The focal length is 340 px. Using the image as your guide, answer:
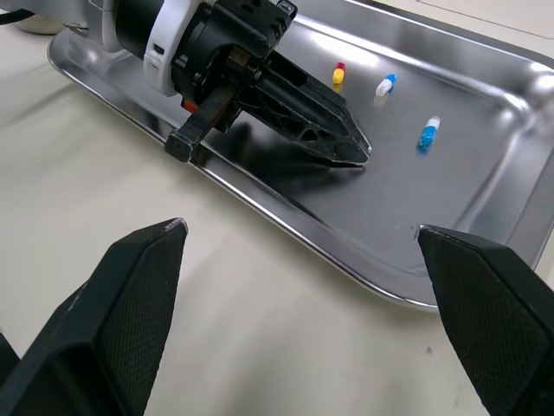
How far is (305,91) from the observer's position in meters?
0.171

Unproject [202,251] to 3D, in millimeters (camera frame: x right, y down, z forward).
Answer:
(-36, 19, 160)

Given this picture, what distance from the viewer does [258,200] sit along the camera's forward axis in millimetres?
157

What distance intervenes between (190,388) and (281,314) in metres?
0.045

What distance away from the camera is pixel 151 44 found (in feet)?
0.497

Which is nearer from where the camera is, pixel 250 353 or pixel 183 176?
pixel 250 353

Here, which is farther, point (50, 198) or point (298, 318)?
point (50, 198)

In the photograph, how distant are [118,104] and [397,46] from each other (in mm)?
209

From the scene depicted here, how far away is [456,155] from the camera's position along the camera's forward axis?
0.666 feet

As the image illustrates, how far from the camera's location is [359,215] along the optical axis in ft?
0.573

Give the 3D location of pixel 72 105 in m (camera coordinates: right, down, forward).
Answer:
(-0.139, -0.071, 0.226)

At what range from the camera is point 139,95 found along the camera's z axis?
0.752 feet

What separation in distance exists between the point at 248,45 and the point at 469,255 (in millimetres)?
126

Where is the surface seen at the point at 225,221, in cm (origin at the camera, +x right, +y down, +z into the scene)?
(-2.7, 0.5, 17.1)

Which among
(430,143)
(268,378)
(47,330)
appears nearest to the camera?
(47,330)

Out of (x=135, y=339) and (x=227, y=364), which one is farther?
(x=227, y=364)

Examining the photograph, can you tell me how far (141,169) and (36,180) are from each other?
0.057 metres

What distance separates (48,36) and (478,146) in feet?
1.123

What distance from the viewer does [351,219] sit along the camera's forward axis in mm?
173

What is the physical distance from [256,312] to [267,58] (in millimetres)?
124

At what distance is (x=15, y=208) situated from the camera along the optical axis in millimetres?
173

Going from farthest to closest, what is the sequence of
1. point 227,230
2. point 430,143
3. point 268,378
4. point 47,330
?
1. point 430,143
2. point 227,230
3. point 268,378
4. point 47,330

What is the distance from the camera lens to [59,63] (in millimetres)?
218
